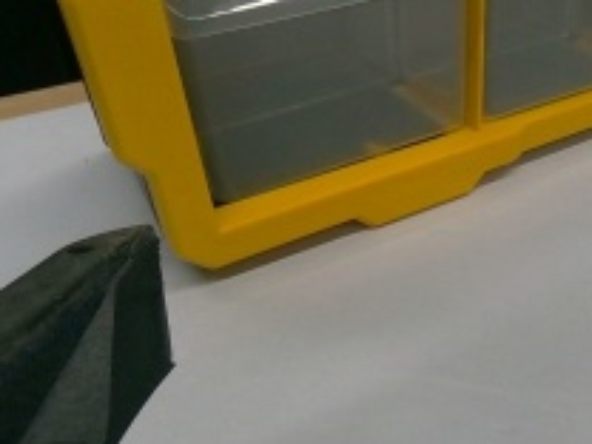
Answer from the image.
**Question:** Can you tell how far the surface at (61, 126) is from the camera? Reply in plain English.
**Answer:** In this image, the depth of the surface at (61, 126) is roughly 15 inches.

**Question:** Checking: how far is the yellow drawer cabinet at (274, 212) from the surface at (246, 260)? Reply in plain English.
**Answer:** The real-world distance between the yellow drawer cabinet at (274, 212) and the surface at (246, 260) is approximately 1 inch.

**Question:** How far does the camera sit from the surface at (473, 436)? Reply in plain English.
**Answer:** Relative to the camera, the surface at (473, 436) sits at a depth of 7 inches.

